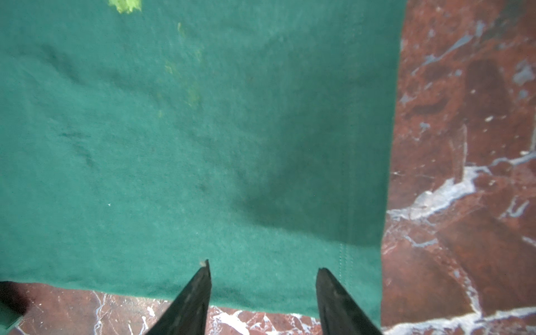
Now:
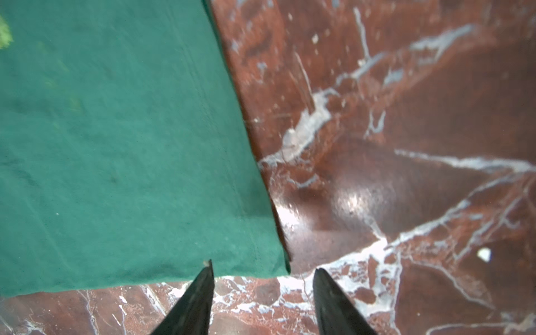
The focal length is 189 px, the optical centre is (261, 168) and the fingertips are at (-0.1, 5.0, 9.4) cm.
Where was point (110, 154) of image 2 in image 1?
[212, 160]
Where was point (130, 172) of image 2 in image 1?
[228, 184]
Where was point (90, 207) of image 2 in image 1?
[157, 207]
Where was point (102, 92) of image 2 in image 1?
[232, 96]
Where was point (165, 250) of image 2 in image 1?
[234, 273]
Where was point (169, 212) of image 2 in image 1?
[257, 235]
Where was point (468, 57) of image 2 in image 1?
out of view
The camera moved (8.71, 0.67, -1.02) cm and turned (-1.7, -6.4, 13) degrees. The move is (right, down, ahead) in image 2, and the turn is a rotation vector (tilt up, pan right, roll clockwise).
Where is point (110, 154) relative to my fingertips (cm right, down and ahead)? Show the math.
Match in image 1: (212, 160)
Lens distortion: small
Without the rotation = (212, 160) rotated by (1.7, 6.4, -13) degrees = (233, 163)
Shift in x = 233 - 110 = 123 px
Pixels from centre = 233 - 261 = -28 px
Depth = (focal length * move right - pixels from centre * move ahead) / shift = (189 * 8.71 - (-28) * (-1.02)) / 123 = (1646.19 - 28.56) / 123 = 1617.63 / 123 = 13.2 cm
Right of the camera = (x - centre x) * depth / focal length = (110 - 261) * 13.2 / 189 = -10.5 cm
Down from the camera = (y - centre y) * depth / focal length = (154 - 168) * 13.2 / 189 = -1.0 cm
From the fingertips = (right, down, depth) - fingertips = (-10.5, -1.0, 13.2) - (-0.1, 5.0, 9.4) = (-10.4, -6.0, 3.8) cm
Between the fingers? no
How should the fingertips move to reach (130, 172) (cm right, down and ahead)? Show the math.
Match in image 1: (228, 184)
Lens distortion: small
Without the rotation = (228, 184) rotated by (1.7, 6.4, -13) degrees = (253, 183)
Shift in x = 253 - 130 = 123 px
Pixels from centre = 253 - 261 = -8 px
Depth = (focal length * move right - pixels from centre * move ahead) / shift = (189 * 8.71 - (-8) * (-1.02)) / 123 = (1646.19 - 8.16) / 123 = 1638.03 / 123 = 13.3 cm
Right of the camera = (x - centre x) * depth / focal length = (130 - 261) * 13.3 / 189 = -9.2 cm
Down from the camera = (y - centre y) * depth / focal length = (172 - 168) * 13.3 / 189 = 0.3 cm
From the fingertips = (right, down, depth) - fingertips = (-9.2, 0.3, 13.3) - (-0.1, 5.0, 9.4) = (-9.1, -4.7, 3.9) cm
Between the fingers? no
